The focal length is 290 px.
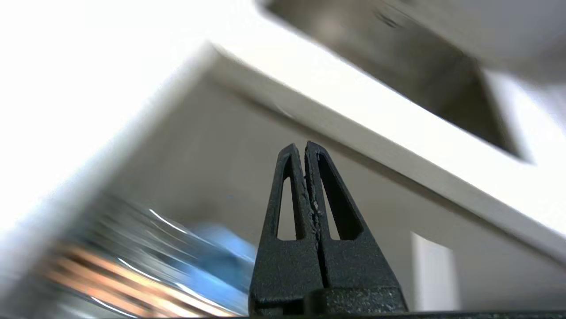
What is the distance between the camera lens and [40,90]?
0.752ft

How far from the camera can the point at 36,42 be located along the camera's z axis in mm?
245

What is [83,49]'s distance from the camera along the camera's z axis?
0.843 feet

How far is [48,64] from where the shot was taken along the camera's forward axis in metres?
0.24

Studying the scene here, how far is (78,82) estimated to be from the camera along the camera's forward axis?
24.3 centimetres

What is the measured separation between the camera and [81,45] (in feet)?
0.85

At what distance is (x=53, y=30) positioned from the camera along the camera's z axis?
0.26 meters

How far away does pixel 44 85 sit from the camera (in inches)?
9.06
